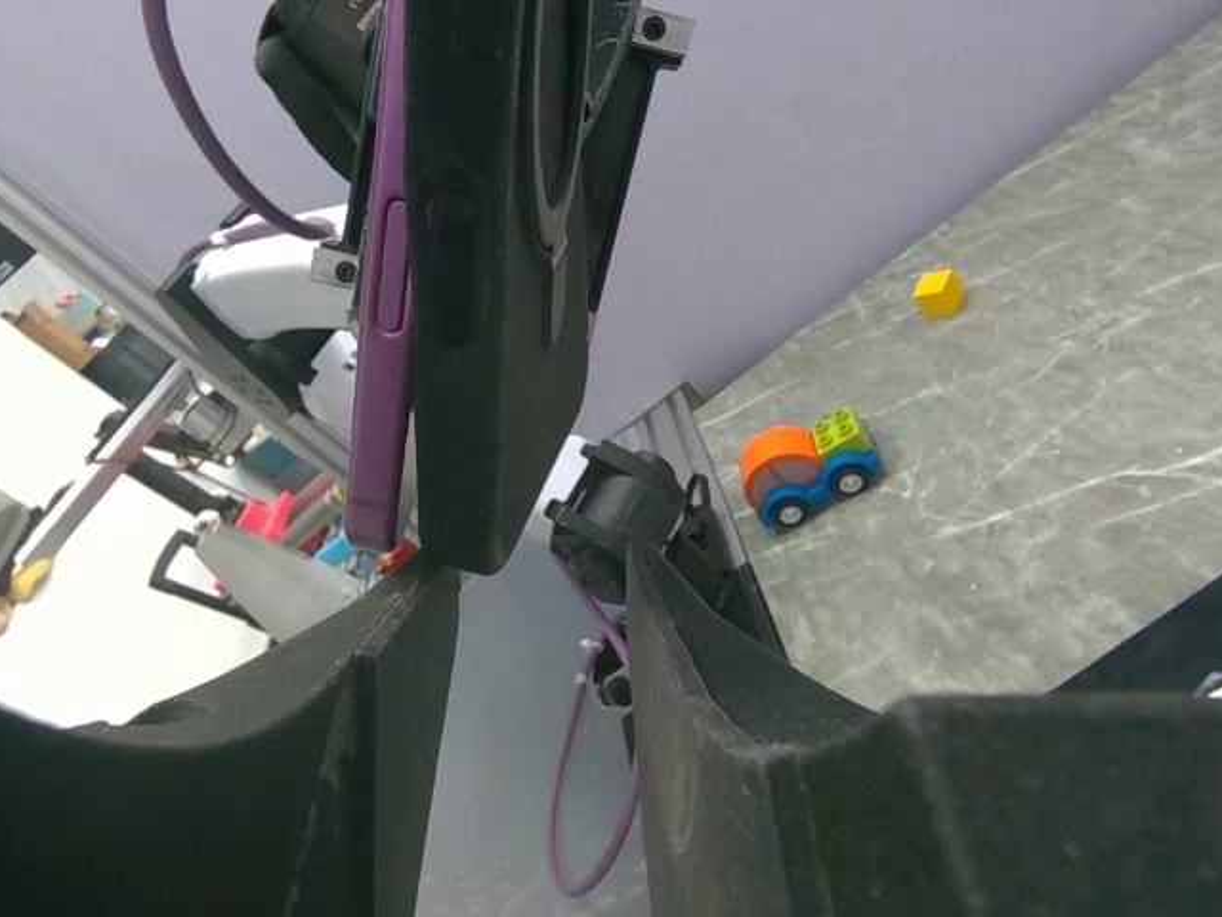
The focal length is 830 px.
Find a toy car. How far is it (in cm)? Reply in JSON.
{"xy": [806, 467], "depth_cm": 58.1}
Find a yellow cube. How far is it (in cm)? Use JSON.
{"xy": [940, 291], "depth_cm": 62.4}
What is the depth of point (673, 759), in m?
0.076
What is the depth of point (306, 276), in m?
0.433
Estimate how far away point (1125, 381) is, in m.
0.486
